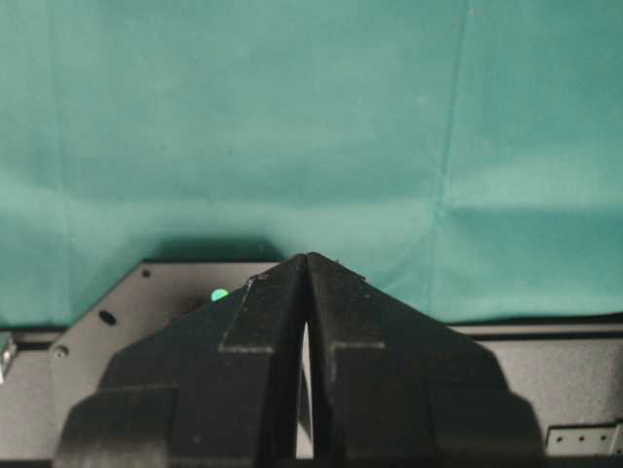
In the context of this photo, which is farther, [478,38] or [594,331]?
[594,331]

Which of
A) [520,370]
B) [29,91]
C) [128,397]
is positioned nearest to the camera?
[128,397]

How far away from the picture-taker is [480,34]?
0.238 meters

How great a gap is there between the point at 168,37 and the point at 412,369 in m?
0.180

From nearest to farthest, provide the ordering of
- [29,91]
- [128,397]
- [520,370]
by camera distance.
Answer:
1. [128,397]
2. [29,91]
3. [520,370]

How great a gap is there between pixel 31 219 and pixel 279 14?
12.4cm

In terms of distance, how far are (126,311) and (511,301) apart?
0.547 ft

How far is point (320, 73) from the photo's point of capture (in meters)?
0.238

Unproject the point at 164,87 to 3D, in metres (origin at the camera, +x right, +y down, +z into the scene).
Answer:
(-0.053, -0.058, 0.235)

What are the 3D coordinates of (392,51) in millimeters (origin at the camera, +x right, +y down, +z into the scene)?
(32, -72, 237)

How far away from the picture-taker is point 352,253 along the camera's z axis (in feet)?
0.877

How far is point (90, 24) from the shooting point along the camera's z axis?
8.83 inches

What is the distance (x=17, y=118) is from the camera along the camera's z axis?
23.4 centimetres

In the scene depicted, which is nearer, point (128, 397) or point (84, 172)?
point (128, 397)

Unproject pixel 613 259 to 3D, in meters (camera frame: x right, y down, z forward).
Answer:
(0.135, 0.008, 0.280)

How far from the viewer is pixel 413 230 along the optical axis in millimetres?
265

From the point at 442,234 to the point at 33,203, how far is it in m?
0.165

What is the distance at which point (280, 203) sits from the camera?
25.5 centimetres

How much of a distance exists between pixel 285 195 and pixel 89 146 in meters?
0.077

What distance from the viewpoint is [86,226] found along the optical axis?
0.825 ft

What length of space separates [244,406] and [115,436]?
0.016 m

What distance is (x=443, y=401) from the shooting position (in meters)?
0.081

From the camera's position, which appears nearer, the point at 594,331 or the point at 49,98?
the point at 49,98
